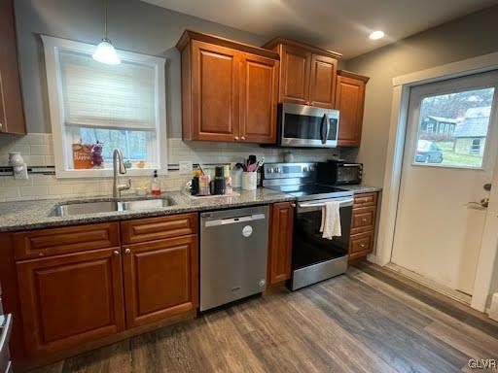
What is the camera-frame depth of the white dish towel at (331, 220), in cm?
234.0
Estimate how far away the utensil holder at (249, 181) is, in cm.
242.0
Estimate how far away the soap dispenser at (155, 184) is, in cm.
219.5
